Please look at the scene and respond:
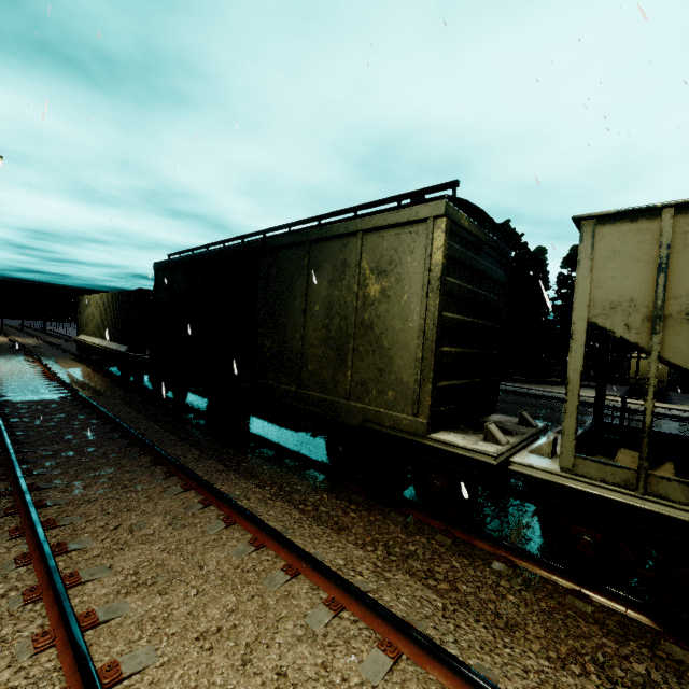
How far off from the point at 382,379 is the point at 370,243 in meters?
2.27

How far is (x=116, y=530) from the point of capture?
4578mm

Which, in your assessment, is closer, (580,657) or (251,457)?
(580,657)

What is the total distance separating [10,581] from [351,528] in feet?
12.8

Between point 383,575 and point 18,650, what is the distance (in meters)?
3.44

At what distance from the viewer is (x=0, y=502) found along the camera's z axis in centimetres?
499

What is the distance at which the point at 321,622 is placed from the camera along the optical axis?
10.9 feet

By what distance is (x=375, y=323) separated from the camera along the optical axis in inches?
223

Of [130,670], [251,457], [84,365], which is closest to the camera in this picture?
[130,670]

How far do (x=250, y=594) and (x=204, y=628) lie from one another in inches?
21.3

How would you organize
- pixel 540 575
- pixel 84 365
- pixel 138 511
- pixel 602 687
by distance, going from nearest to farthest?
pixel 602 687, pixel 540 575, pixel 138 511, pixel 84 365

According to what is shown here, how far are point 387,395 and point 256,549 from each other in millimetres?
2751

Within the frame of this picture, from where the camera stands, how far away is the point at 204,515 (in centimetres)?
509

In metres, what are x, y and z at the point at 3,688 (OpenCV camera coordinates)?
(-2.51, 2.53, 2.53)

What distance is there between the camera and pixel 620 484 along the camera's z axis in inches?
139

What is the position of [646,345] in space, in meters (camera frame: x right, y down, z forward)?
(3.02, 0.01, 3.45)

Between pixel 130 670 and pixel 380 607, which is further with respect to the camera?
pixel 380 607

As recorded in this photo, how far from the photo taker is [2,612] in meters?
3.17

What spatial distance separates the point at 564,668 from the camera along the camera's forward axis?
10.4 ft

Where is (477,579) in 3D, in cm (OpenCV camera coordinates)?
(161, 285, 418)

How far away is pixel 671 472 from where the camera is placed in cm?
346

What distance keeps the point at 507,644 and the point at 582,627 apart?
0.88m
